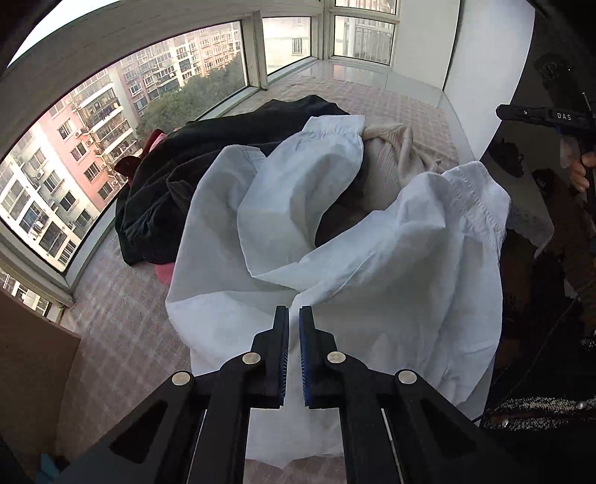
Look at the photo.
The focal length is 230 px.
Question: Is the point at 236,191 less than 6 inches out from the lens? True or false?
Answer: False

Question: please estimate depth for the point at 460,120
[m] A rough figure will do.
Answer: Close to 0.62 meters.

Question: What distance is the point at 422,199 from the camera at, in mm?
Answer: 214 millimeters or so.

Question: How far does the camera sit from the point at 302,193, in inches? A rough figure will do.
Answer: The point at 302,193 sits about 10 inches away.

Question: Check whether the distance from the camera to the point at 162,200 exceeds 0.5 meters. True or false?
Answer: False

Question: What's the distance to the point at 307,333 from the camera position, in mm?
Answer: Its depth is about 92 millimeters.

